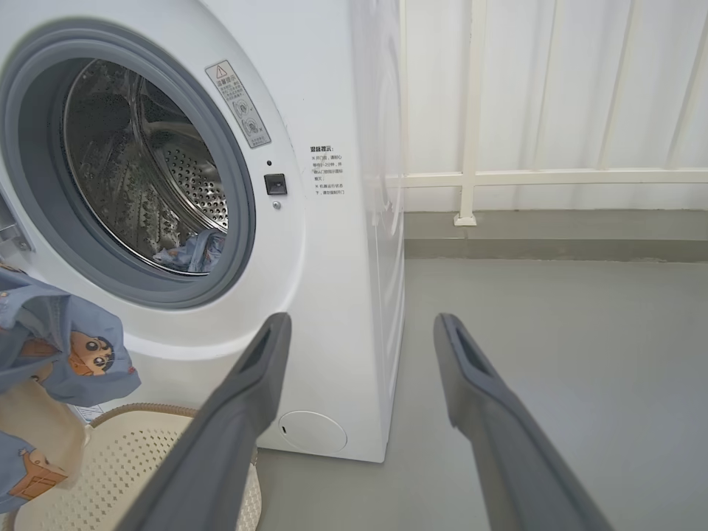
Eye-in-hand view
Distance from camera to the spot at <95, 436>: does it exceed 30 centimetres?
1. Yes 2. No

1

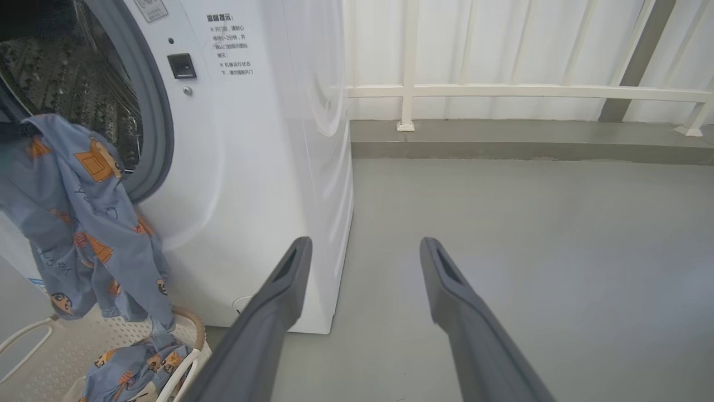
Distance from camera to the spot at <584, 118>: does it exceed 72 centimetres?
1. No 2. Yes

2

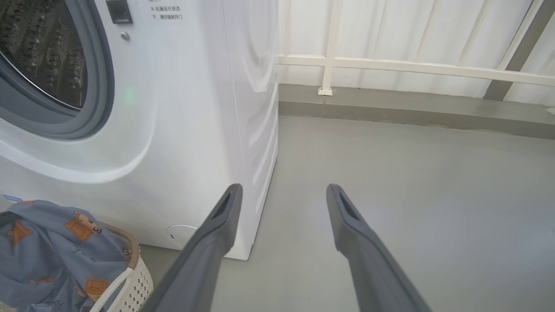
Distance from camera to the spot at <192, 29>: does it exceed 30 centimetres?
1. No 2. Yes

1

